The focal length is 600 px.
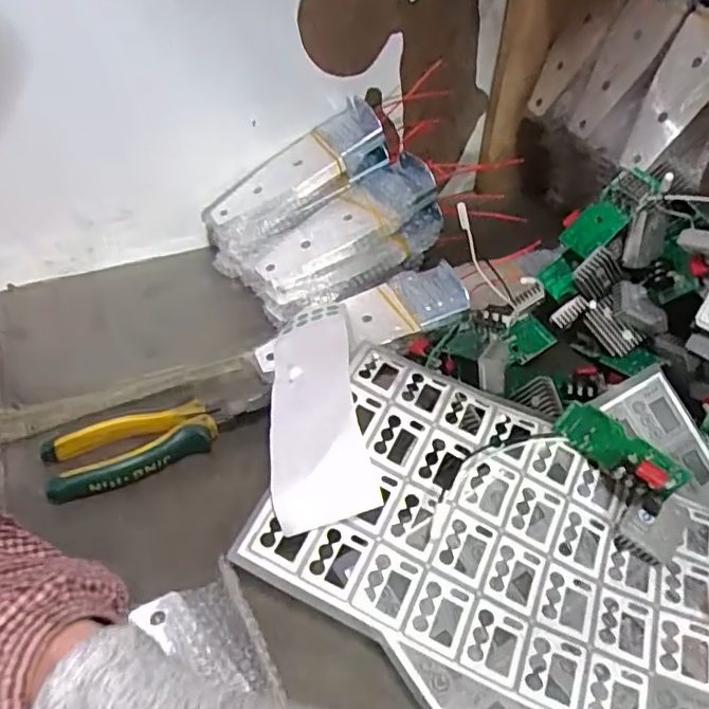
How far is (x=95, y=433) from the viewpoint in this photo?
1.349 ft

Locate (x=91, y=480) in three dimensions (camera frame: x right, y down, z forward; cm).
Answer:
(-16.8, 8.1, 38.5)

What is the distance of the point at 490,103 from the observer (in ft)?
2.123

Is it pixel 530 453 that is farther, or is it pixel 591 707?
pixel 530 453

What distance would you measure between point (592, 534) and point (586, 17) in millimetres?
482

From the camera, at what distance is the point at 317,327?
463 millimetres

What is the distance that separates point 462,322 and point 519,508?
6.72 inches

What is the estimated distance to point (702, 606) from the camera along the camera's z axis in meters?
0.350

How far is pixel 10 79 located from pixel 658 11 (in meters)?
0.527

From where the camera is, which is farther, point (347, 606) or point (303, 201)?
point (303, 201)

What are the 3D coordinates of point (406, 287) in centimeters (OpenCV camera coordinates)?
(4.4, -5.7, 51.0)

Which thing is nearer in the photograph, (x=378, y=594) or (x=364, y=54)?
(x=378, y=594)

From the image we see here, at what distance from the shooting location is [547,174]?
687 millimetres

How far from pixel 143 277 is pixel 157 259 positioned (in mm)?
34

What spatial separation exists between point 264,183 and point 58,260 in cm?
20.2

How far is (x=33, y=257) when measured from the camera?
54.5 centimetres

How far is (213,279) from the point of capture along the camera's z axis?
1.883ft

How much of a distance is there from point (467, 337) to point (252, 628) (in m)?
0.274

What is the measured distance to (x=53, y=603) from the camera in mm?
244

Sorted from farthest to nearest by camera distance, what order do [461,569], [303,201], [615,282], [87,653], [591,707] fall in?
[303,201] → [615,282] → [461,569] → [591,707] → [87,653]

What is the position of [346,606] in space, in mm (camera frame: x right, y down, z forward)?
(-4, 139, 330)

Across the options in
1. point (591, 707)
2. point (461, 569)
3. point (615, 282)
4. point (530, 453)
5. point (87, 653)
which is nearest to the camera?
point (87, 653)

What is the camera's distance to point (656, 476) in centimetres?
36.1
